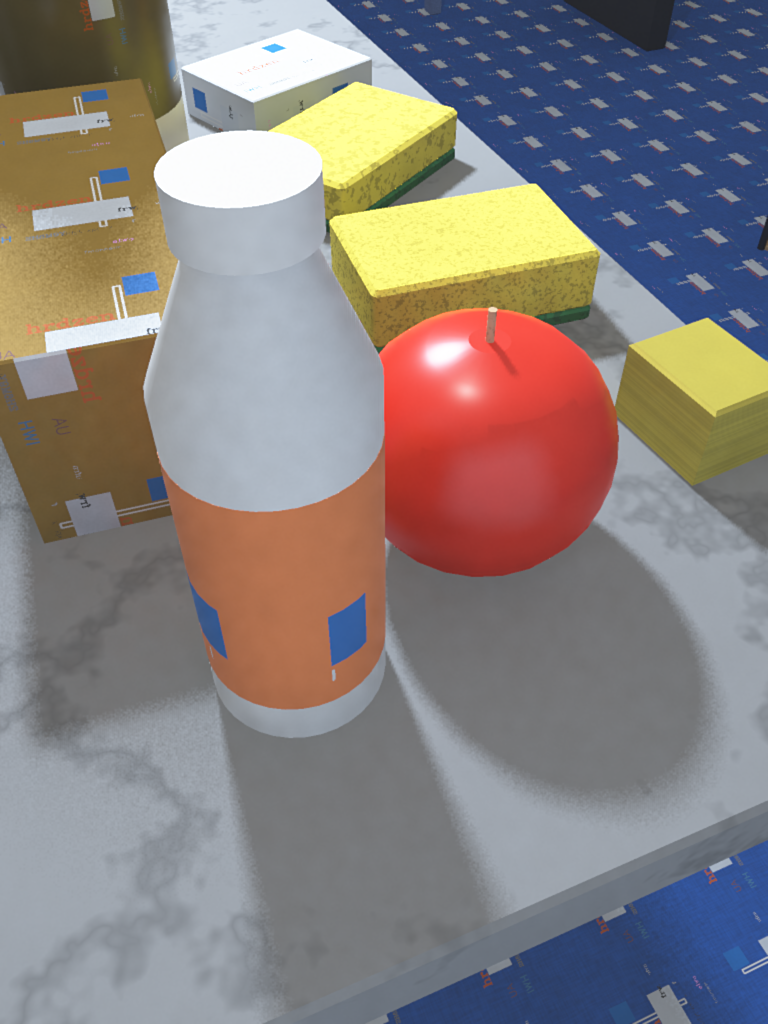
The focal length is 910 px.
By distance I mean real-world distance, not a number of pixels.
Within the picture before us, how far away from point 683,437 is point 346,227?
0.554 feet

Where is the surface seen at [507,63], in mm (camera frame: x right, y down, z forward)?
(412, -1497, 3045)

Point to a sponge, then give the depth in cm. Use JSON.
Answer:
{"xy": [463, 260], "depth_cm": 37.1}

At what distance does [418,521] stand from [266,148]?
0.118m

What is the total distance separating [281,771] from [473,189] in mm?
342

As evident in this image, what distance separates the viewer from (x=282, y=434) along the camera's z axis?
0.587 feet

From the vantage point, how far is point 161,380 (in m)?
0.184

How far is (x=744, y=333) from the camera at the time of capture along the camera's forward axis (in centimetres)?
198.1

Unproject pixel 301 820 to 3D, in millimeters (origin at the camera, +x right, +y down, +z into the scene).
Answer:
(-22, 81, 241)

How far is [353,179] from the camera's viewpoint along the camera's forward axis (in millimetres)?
433

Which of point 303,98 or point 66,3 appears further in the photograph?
point 303,98

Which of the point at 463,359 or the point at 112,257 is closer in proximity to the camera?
the point at 463,359

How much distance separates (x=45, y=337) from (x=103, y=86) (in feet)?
0.602

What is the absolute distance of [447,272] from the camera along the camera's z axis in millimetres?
364

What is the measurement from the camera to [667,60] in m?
3.058

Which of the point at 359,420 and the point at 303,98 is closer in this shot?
the point at 359,420

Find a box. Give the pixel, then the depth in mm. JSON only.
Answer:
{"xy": [270, 81], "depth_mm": 513}

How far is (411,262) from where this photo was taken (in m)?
0.370

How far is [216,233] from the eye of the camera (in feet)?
0.516
